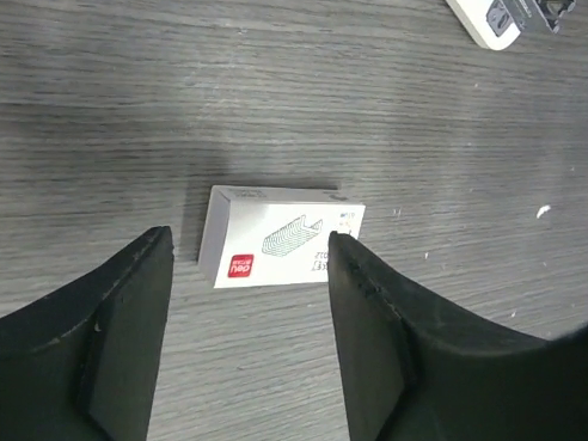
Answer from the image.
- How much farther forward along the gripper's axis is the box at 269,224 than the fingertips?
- 1.5 cm.
